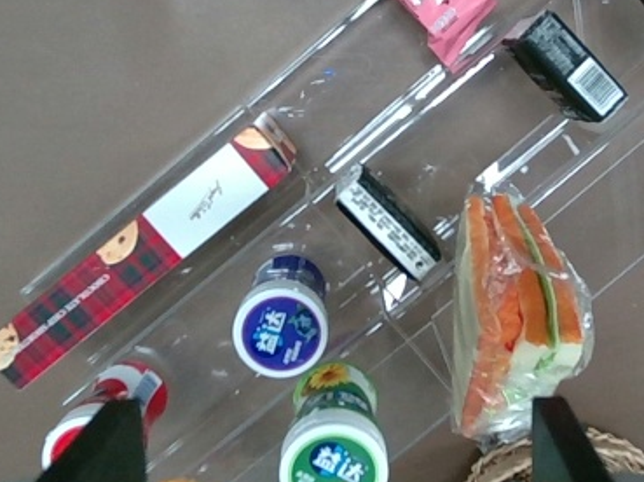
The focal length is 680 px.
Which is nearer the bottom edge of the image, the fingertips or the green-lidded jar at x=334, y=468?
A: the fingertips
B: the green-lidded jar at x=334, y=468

B

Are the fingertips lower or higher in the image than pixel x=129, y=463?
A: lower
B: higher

B

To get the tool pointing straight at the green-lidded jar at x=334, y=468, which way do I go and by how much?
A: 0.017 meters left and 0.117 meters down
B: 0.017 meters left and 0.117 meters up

A

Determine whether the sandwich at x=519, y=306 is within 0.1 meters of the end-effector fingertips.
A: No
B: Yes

A

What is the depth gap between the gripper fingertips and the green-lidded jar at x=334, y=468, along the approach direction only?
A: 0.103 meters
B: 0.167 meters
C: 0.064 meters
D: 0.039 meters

B

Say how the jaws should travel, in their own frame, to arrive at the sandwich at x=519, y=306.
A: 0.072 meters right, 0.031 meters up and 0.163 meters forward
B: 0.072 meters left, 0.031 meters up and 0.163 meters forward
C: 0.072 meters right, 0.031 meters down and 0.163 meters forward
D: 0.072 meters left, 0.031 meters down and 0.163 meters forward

C

